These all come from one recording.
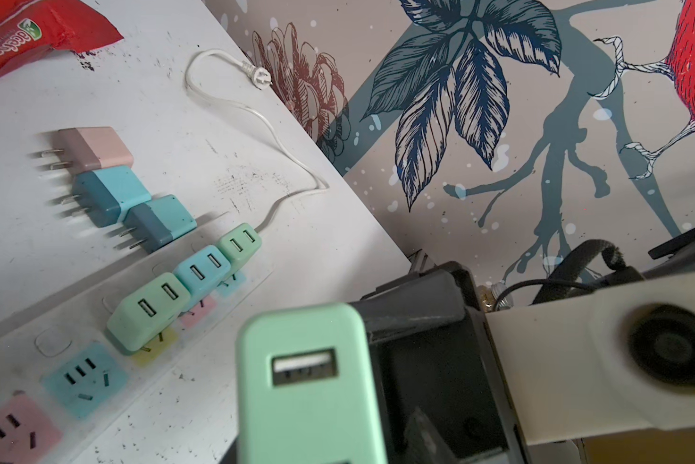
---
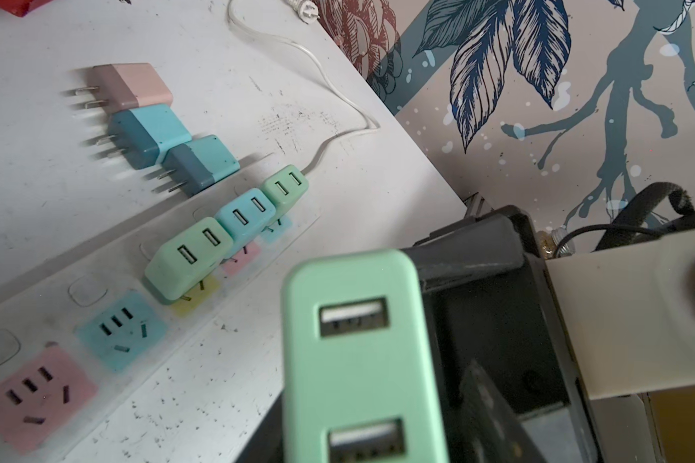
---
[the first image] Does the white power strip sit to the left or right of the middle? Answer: left
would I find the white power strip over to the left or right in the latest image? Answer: left
